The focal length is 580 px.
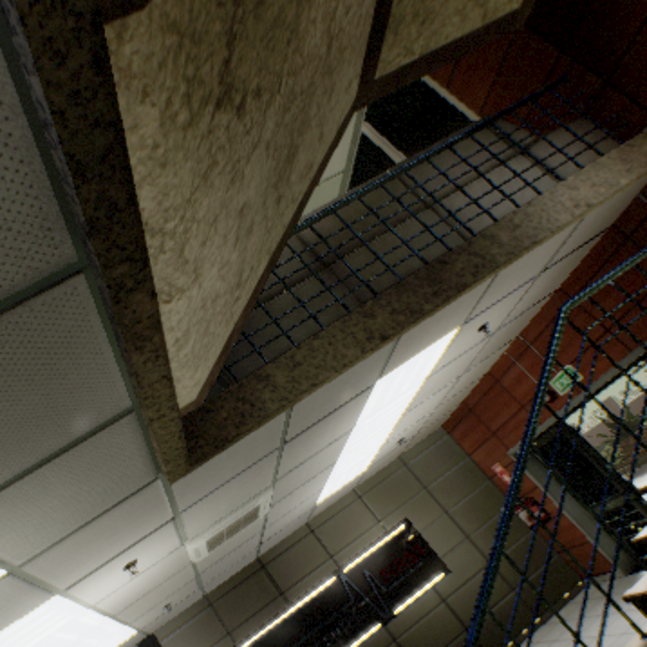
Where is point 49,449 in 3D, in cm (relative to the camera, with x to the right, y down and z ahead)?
(-115, 52, 223)

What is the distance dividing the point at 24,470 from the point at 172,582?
14.4 ft

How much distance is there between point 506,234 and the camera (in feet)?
15.0

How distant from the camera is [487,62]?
6.60 metres

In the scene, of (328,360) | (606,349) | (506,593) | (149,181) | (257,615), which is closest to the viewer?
(149,181)

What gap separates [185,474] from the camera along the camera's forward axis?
10.8ft

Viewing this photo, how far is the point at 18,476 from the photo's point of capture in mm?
2239

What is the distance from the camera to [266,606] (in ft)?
27.3

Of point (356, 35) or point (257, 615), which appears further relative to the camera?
point (257, 615)

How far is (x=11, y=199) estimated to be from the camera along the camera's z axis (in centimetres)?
134

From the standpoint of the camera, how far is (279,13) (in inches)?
99.5

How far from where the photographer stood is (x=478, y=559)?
9248 mm

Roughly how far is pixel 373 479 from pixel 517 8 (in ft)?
21.8

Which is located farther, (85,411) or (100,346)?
(85,411)

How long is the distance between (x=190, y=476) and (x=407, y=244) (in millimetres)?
2438

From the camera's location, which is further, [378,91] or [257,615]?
[257,615]

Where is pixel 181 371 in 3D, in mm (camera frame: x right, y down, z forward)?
(-763, 263, 3000)

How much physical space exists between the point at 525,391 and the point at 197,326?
649cm

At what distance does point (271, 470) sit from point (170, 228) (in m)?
3.30

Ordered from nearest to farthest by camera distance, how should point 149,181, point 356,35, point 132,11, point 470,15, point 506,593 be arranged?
point 132,11 < point 149,181 < point 356,35 < point 470,15 < point 506,593

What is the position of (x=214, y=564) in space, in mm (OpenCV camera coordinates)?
(-1361, 3021, 6748)

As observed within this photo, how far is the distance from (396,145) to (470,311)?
383 centimetres

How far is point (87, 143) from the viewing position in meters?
1.28
